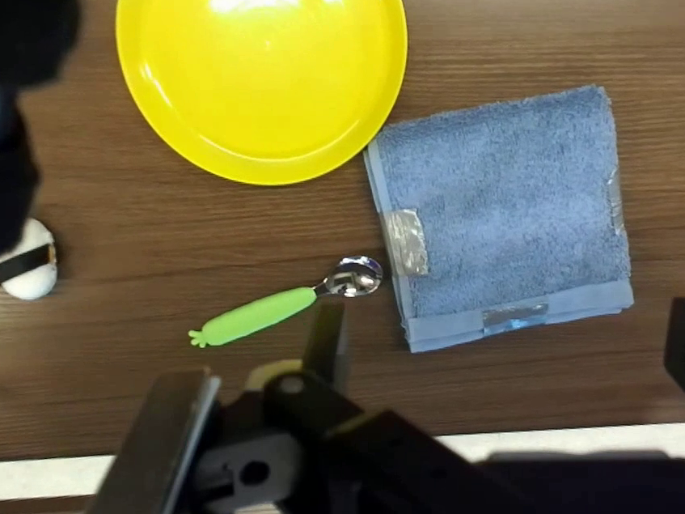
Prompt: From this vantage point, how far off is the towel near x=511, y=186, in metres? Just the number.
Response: 0.416

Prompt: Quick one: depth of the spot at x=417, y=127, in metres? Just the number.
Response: 0.411

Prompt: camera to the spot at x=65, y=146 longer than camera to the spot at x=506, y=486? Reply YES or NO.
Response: YES

